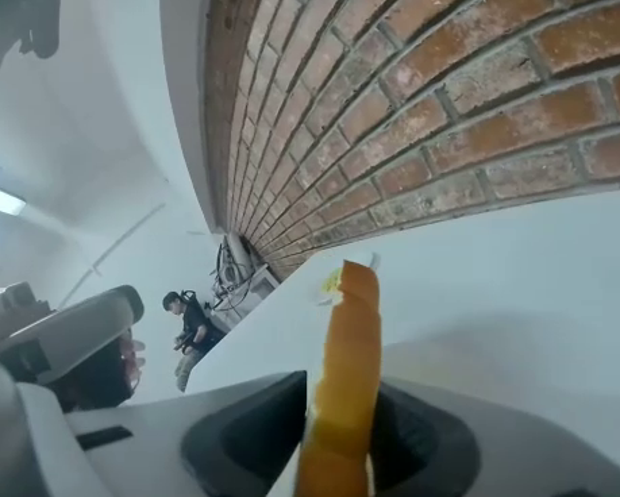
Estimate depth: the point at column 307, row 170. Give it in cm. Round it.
51 centimetres or so.
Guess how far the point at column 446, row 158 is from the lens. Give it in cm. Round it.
The point at column 446, row 158 sits about 24 centimetres away.
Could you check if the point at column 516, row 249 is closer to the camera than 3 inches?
No
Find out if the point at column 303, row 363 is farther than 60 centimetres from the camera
No
